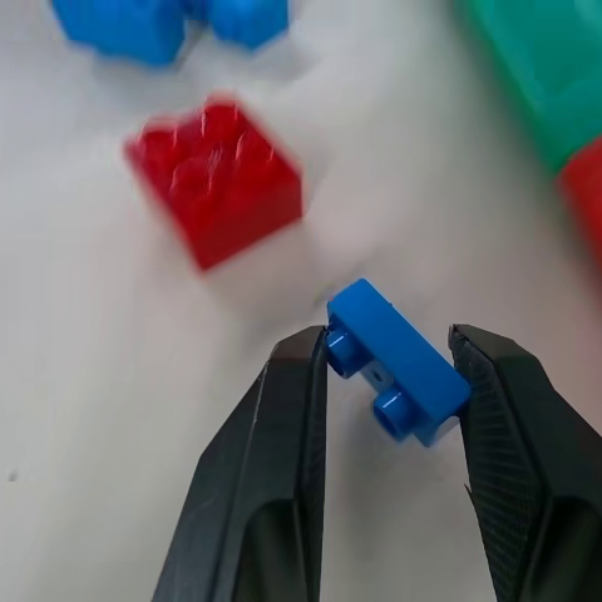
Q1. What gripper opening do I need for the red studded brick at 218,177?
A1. 2.9 cm

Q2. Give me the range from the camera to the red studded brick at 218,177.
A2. 11.3 cm

